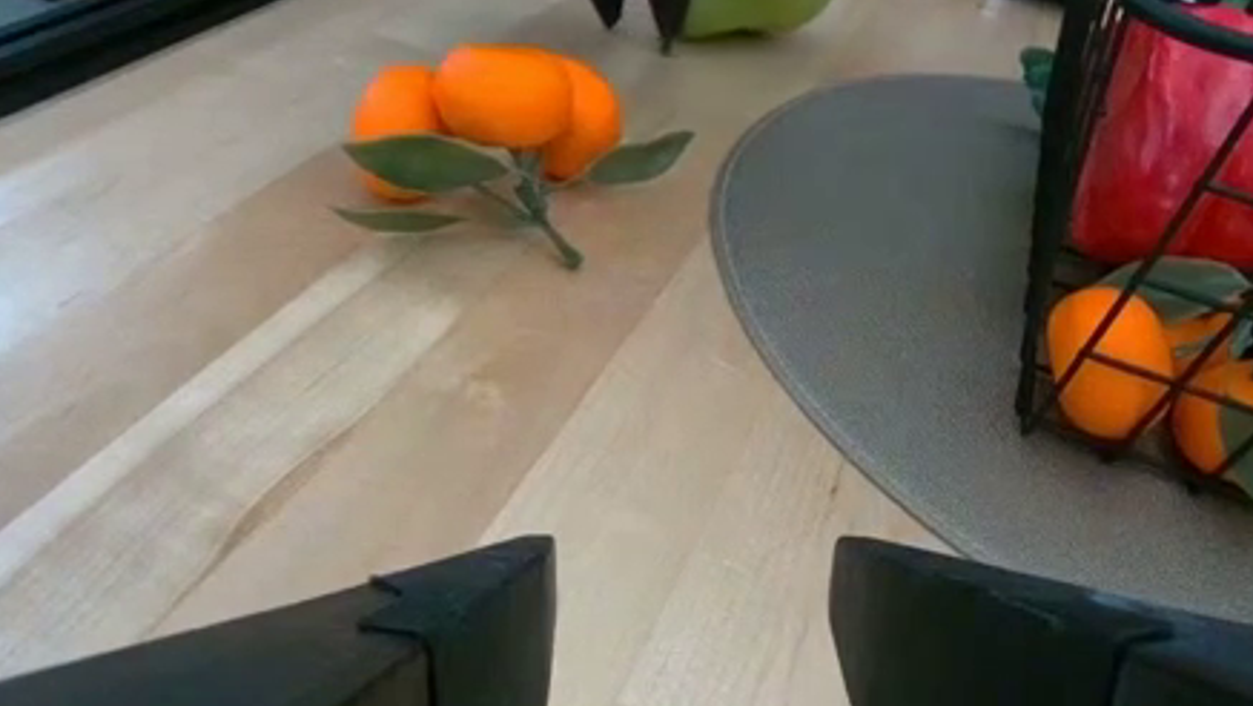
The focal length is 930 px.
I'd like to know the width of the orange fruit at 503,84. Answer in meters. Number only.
0.043
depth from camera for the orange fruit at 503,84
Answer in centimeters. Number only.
29.0
